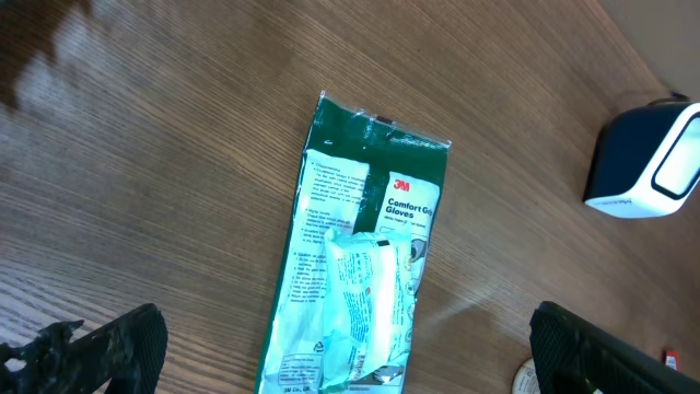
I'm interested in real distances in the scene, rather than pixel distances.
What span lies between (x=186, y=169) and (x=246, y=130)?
0.050 meters

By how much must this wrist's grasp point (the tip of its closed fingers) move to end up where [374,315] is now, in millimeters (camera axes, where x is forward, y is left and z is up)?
(166, -19, -53)

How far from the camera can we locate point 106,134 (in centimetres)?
22.8

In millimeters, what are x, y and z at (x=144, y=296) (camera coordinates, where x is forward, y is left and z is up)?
(240, 139, -67)

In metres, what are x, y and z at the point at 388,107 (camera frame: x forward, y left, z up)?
(0.309, -0.034, 0.078)

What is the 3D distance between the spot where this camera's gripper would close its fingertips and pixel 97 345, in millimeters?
56

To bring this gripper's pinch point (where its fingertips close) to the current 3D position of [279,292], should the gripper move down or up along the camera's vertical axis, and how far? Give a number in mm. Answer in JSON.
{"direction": "down", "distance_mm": 36}

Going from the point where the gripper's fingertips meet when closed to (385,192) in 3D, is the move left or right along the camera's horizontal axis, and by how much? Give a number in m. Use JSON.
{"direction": "right", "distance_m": 0.030}

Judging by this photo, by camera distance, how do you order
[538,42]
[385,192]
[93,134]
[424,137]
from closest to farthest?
[93,134]
[385,192]
[424,137]
[538,42]

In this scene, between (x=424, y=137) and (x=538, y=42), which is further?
(x=538, y=42)

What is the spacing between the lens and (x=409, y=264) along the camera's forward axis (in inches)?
10.98

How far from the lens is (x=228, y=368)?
0.263 m

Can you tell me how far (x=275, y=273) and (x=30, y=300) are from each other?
0.493 ft

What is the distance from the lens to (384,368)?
0.980 ft

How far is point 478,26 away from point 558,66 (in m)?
0.118

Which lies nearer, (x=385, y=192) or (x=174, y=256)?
(x=174, y=256)

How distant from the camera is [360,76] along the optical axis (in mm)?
297

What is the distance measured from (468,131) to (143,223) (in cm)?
28.7

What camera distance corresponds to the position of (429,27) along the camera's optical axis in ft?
1.058

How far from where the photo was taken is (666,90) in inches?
18.80

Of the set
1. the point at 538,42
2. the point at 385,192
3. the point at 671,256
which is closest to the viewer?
the point at 385,192

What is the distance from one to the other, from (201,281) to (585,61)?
0.467 metres

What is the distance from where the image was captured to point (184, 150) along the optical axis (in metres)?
0.246

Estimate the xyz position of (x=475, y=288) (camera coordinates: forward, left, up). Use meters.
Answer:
(0.355, -0.126, -0.090)

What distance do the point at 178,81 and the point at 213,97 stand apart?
24 mm

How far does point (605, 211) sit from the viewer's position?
42.1cm

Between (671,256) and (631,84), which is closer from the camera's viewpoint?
(631,84)
